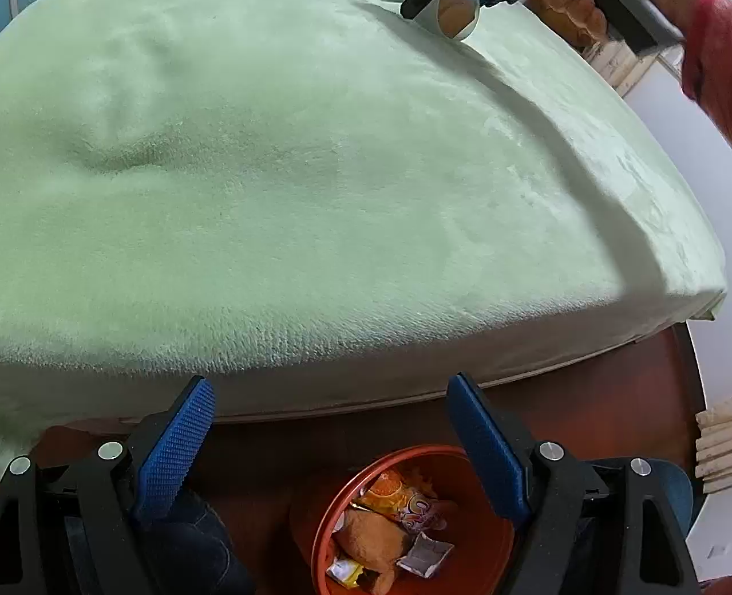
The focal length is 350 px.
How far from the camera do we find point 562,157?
0.204 metres

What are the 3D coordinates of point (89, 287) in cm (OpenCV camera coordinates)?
(-8.6, -0.3, 8.6)

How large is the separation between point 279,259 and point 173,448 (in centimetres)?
6.7

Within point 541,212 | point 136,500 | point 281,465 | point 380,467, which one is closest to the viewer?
point 136,500

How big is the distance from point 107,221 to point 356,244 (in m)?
0.088

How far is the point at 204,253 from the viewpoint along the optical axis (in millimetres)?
104

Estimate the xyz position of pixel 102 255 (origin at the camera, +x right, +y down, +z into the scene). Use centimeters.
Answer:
(-8.5, -1.3, 9.0)

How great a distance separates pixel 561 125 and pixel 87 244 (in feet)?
1.097

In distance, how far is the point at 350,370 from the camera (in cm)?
13.5

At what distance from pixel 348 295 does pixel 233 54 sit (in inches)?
4.80

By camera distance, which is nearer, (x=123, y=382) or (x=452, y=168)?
(x=123, y=382)

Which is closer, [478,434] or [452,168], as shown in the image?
[478,434]

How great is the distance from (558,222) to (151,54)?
21.6 cm

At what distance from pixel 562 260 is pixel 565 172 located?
8.1 cm

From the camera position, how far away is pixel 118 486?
55 millimetres

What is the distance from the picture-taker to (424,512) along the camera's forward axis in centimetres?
38.2

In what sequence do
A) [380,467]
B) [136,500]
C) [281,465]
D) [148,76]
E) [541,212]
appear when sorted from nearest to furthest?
[136,500]
[148,76]
[541,212]
[380,467]
[281,465]

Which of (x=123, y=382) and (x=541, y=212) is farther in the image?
(x=541, y=212)

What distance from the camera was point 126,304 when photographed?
9.1cm

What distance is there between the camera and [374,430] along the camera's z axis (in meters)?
0.579

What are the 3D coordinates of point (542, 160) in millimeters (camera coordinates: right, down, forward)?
(110, -82, 185)

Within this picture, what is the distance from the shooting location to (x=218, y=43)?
0.407 ft

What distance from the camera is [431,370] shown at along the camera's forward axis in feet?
0.526
